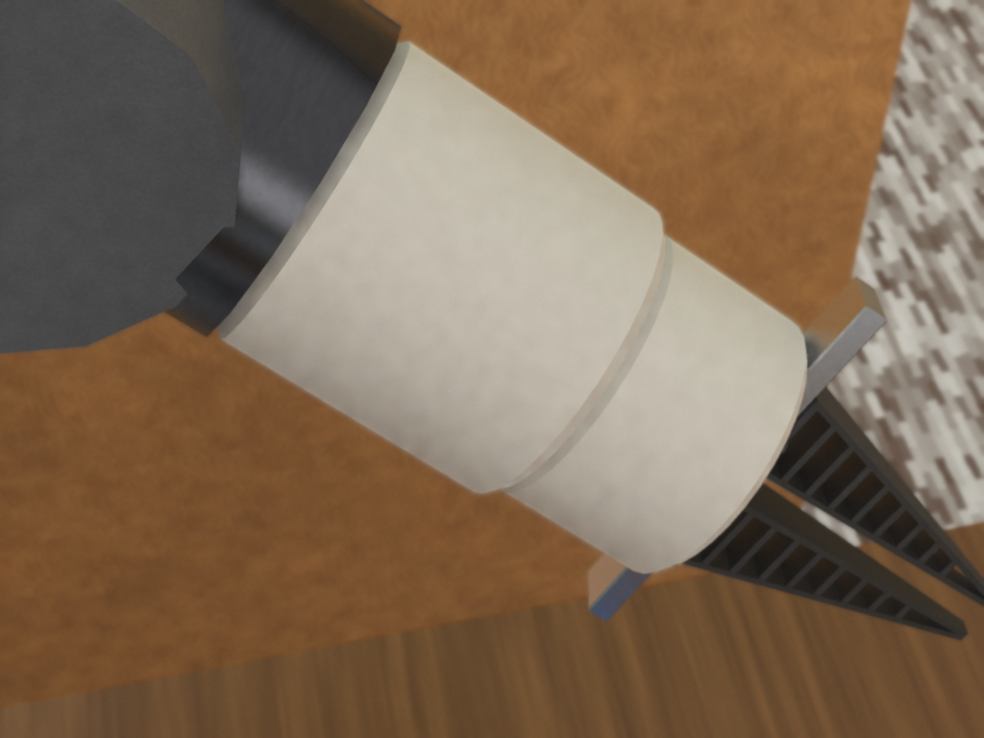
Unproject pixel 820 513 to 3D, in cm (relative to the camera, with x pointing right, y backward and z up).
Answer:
(31.1, -150.0, -13.7)

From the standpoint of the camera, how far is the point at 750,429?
319mm

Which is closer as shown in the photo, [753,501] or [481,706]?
[753,501]

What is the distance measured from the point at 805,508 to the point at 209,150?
1.287 m

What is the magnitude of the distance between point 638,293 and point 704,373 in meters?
0.022

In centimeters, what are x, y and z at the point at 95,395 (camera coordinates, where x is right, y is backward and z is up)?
(-21.5, -86.1, -1.4)

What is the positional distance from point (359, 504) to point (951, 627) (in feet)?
2.114

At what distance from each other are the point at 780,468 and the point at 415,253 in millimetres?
104

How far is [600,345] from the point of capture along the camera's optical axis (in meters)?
0.307

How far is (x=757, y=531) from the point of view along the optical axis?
14.11 inches

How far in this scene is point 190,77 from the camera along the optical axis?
0.863ft

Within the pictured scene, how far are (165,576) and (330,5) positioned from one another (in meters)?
0.751

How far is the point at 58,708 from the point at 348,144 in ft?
0.841

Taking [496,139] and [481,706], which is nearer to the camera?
[496,139]

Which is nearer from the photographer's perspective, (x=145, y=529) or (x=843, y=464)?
(x=843, y=464)

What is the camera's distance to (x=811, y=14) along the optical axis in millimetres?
756

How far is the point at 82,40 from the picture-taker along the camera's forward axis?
0.256 metres

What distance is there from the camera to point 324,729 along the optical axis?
18.59 inches

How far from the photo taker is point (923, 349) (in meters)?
1.625

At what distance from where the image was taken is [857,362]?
1.616m

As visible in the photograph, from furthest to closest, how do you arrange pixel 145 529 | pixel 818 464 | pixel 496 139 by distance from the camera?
pixel 145 529
pixel 818 464
pixel 496 139

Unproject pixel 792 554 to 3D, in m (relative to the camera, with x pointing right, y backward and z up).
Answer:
(0.070, -0.368, -0.043)

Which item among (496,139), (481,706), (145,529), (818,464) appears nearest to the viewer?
(496,139)
